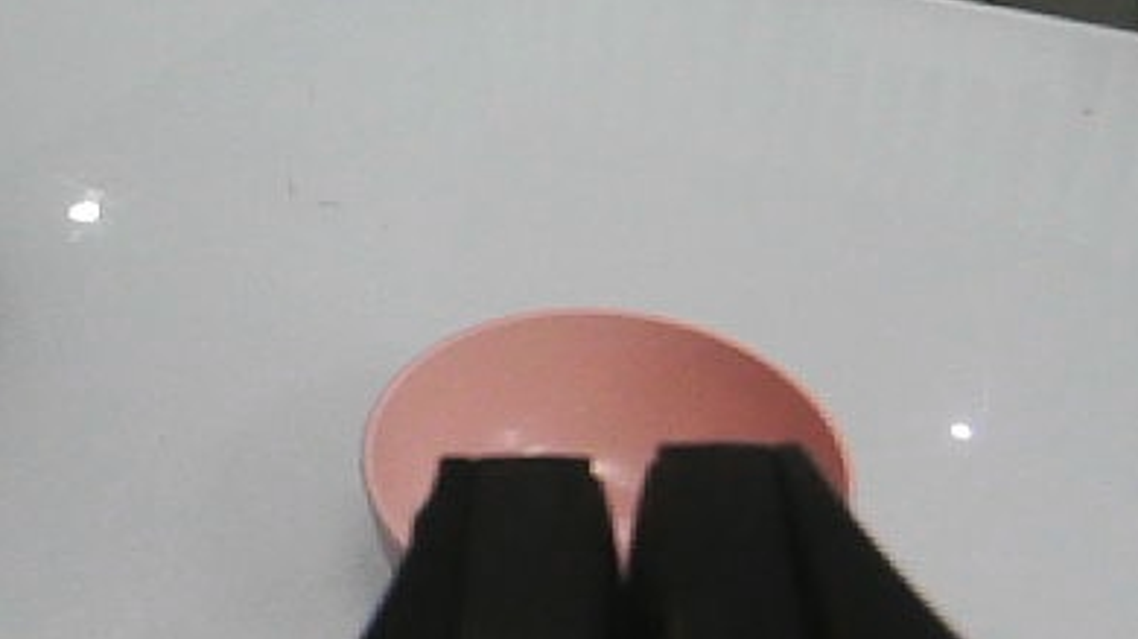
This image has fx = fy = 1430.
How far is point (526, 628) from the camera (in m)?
0.086
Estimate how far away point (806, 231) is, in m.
0.621
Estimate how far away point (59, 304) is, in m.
0.529
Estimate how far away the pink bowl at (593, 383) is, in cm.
40.9
